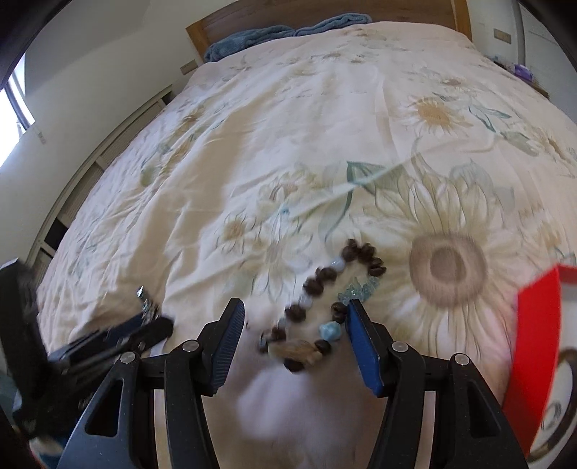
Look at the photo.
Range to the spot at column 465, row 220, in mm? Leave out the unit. 113
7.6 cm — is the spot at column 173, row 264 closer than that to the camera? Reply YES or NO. NO
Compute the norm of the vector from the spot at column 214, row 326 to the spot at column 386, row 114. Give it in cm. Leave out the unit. 25.9
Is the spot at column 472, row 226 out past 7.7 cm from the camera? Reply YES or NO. YES
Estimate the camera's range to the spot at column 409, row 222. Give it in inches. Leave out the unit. 5.0
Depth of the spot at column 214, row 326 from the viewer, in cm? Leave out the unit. 8.9
